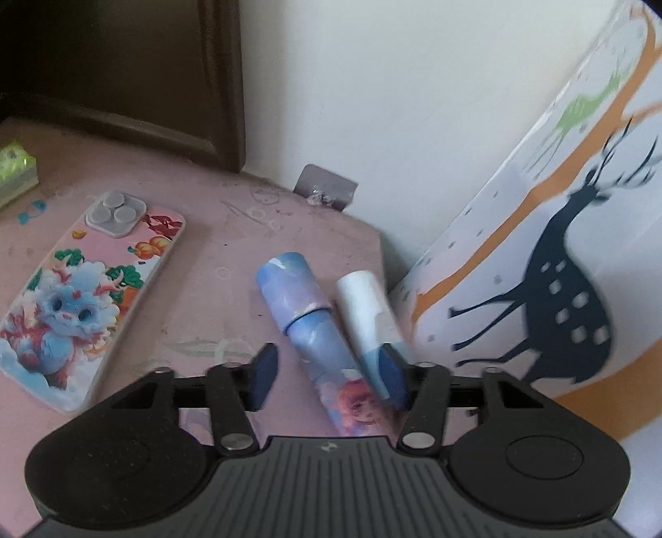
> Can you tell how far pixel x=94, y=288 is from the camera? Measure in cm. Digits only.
13.8
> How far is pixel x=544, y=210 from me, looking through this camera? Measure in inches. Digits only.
5.1
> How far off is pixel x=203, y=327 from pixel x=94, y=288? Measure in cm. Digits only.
7.0
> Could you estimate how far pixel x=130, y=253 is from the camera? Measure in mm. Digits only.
162
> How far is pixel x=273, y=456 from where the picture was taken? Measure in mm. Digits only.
56
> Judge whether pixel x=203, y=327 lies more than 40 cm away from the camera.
no
